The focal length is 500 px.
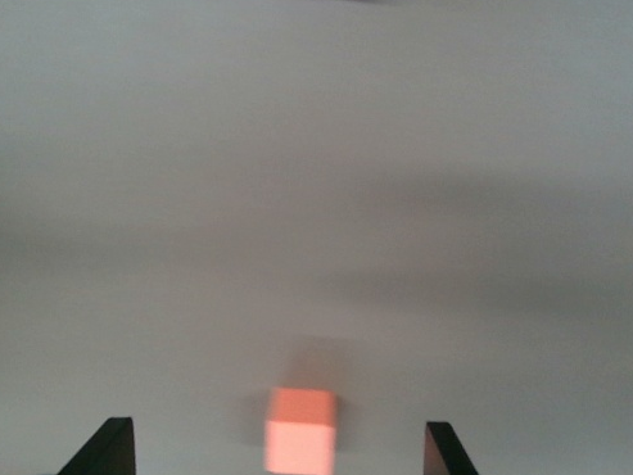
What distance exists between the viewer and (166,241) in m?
0.49

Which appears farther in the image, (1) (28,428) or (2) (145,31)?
(1) (28,428)

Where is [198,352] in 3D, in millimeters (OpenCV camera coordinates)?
(-126, 123, 526)

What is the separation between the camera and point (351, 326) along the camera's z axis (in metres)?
0.51

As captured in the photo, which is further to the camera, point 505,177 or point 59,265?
point 59,265

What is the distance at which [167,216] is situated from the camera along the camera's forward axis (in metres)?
0.48

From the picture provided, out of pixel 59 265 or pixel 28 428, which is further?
pixel 28 428

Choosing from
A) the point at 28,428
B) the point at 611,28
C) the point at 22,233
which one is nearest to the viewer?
the point at 611,28

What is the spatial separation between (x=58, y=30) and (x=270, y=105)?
19.2 cm

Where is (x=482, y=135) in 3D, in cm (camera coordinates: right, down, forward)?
(14.9, -9.2, 45.0)

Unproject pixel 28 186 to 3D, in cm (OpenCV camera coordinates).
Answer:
(-27.5, -4.8, 47.2)

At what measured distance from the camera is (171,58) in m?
0.43

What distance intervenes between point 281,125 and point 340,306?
189mm

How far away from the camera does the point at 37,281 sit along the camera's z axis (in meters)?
0.50

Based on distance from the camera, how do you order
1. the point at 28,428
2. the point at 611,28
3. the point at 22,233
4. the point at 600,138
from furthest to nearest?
the point at 28,428 → the point at 22,233 → the point at 600,138 → the point at 611,28

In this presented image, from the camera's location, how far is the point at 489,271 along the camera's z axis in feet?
1.61

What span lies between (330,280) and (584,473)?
1.266 feet

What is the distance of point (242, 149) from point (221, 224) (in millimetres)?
75

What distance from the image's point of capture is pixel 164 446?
567 millimetres

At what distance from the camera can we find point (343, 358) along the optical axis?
20.71 inches

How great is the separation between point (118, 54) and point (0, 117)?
0.419 feet

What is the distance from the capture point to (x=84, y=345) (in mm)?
526

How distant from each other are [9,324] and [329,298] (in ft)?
1.11
